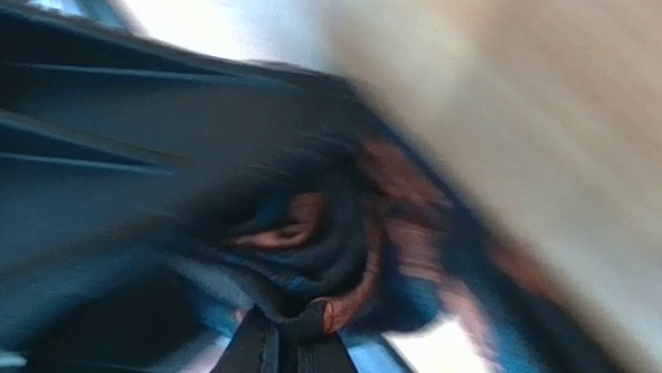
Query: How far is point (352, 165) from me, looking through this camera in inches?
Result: roughly 5.5 inches
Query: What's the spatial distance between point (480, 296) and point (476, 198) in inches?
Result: roughly 0.7 inches
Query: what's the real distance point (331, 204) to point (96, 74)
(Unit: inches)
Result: roughly 2.0 inches
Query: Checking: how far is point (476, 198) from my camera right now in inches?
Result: roughly 5.0 inches
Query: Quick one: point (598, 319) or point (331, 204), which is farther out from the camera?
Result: point (331, 204)
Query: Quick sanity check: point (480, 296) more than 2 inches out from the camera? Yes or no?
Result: yes
